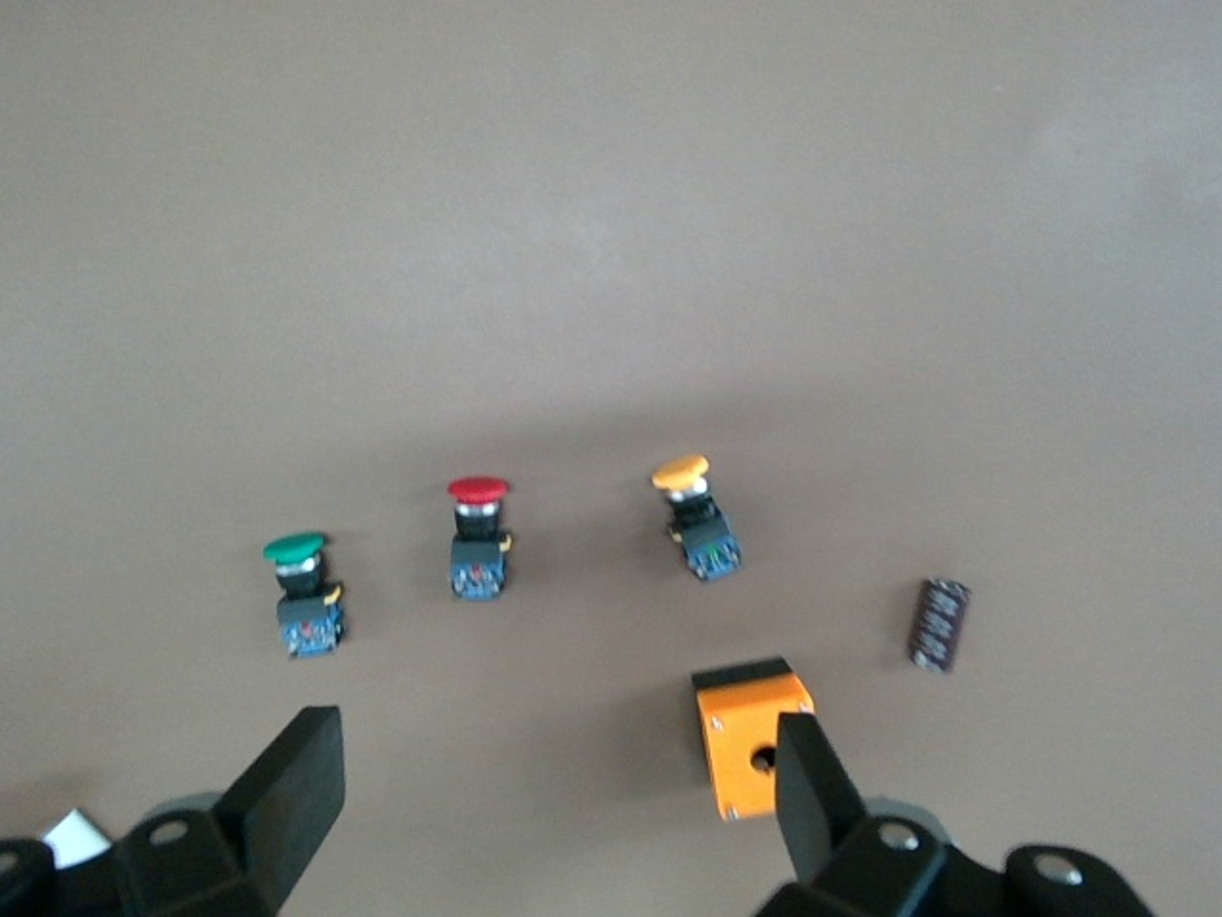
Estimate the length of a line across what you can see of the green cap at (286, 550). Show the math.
Physical span ≈ 3.8 cm
Edges: (264, 556), (323, 542)
Span in pixels = √((323 - 264)² + (556 - 542)²) = 61 px
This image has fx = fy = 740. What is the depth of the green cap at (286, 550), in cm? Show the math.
Depth = focal length · physical span / span in pixels = 740 · 3.8 / 61 = 46.1 cm
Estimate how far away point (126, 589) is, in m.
0.51
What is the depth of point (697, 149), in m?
0.48
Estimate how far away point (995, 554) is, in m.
0.54
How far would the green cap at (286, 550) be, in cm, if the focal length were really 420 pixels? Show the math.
Depth = focal length · physical span / span in pixels = 420 · 3.8 / 61 = 26.2 cm
